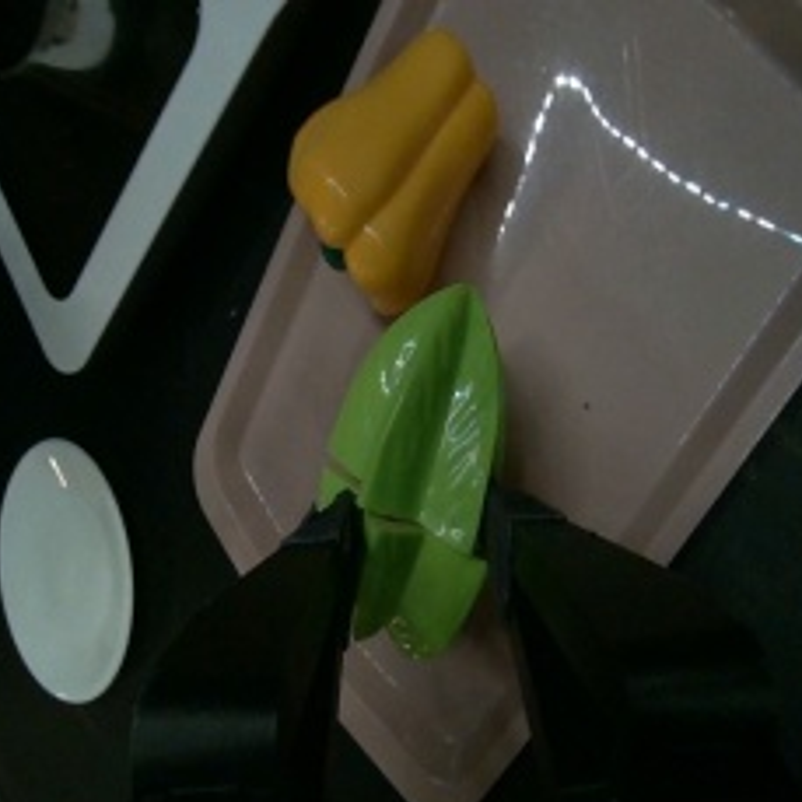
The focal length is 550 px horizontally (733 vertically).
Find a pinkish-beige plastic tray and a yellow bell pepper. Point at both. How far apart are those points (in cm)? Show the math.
Pinkish-beige plastic tray: at (649, 232), depth ≈ 15.7 cm
Yellow bell pepper: at (379, 173), depth ≈ 14.7 cm
Difference in the image plane ≈ 7.7 cm
Depth difference = 15.7 − 14.7 = 1.0 cm
Distance = √(difference in the image plane² + depth difference²) = √(7.7² + 1.0²) = 7.8 cm
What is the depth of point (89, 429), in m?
0.27
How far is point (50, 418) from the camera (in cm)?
27.8
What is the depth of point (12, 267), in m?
0.24
